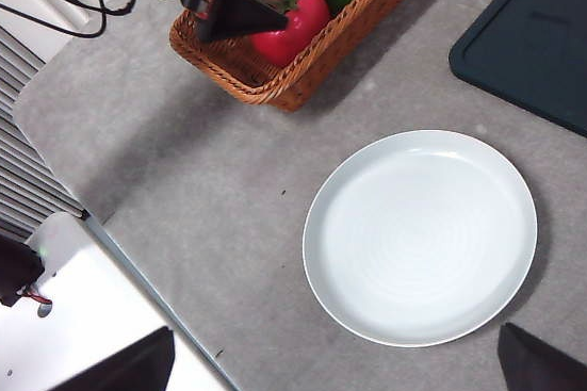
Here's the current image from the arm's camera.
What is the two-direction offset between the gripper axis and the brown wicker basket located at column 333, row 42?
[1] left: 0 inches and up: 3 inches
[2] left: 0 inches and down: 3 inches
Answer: 1
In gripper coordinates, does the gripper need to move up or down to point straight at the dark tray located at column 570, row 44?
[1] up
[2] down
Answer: 1
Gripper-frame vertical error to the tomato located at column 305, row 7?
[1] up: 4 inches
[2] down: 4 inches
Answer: 1
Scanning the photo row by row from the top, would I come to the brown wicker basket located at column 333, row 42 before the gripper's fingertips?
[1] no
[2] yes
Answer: 2
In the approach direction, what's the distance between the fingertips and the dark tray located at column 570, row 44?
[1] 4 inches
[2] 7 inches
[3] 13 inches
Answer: 3
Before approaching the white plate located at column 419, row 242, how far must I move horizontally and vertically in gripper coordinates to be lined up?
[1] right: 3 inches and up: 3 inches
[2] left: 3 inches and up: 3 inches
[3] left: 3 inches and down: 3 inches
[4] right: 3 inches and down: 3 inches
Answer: 4
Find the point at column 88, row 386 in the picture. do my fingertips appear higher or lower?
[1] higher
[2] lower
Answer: 1
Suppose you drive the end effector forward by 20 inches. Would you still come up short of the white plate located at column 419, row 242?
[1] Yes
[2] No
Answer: 2
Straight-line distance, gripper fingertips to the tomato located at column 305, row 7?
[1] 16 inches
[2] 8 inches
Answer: 1
